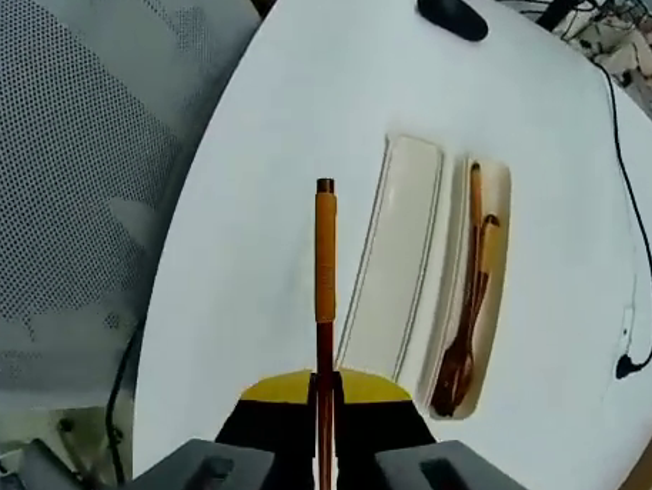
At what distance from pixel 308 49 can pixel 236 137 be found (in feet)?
0.43

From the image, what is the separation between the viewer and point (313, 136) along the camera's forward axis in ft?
0.85

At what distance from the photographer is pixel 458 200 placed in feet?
0.84

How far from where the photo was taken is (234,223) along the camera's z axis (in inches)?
9.59

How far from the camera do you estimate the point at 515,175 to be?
26.9 cm

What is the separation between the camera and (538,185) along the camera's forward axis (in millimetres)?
270

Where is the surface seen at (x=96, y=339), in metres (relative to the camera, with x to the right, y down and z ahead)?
(-0.198, 0.084, 0.196)

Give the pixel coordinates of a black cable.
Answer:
(632, 190)

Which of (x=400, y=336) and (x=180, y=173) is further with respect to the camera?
(x=180, y=173)

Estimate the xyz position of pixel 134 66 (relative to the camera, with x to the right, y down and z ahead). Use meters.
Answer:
(-0.161, -0.149, 0.183)

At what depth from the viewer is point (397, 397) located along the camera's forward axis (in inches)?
3.45

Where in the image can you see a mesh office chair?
(33, 146)

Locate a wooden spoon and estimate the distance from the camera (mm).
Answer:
(461,353), 228 mm

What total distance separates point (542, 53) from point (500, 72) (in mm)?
147

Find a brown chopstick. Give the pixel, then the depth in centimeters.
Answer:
(324,289), 11.7 centimeters

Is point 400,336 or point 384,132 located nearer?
point 400,336

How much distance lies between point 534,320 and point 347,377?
0.838 ft

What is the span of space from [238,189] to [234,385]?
167 mm

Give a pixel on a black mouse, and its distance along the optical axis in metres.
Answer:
(452,13), 0.275 metres

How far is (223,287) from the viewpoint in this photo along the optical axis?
0.24m

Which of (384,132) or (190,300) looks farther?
(384,132)

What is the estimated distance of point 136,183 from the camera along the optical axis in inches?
8.96
